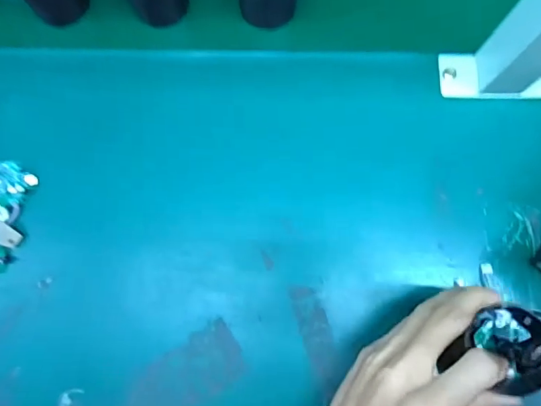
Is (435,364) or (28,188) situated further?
(28,188)

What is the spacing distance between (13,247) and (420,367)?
0.324 m

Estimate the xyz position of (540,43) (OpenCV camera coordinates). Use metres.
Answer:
(0.186, -0.111, 0.298)

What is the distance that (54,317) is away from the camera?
0.353 meters

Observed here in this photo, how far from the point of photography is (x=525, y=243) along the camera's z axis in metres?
0.355

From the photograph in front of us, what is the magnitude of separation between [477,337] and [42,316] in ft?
1.073

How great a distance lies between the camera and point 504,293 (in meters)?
0.346

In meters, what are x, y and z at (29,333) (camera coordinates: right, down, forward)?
(-0.197, 0.105, 0.351)

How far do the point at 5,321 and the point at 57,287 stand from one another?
0.155 feet

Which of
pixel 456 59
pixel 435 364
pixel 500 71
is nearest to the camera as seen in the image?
pixel 435 364

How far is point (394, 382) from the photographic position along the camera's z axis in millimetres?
252

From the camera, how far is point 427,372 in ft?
0.834

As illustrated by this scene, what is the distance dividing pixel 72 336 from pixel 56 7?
0.293 meters

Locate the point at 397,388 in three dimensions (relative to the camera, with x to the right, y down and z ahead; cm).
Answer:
(7.1, 10.3, 25.0)

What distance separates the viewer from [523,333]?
284 mm

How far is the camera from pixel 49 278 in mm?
361

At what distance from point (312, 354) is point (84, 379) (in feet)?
0.583

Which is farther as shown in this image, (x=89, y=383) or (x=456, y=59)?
(x=456, y=59)

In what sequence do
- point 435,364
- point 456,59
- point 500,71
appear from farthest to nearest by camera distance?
point 456,59
point 500,71
point 435,364

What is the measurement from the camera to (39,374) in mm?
346

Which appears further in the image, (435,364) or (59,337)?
(59,337)

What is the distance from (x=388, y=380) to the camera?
254 millimetres

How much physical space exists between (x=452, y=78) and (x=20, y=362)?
1.429ft
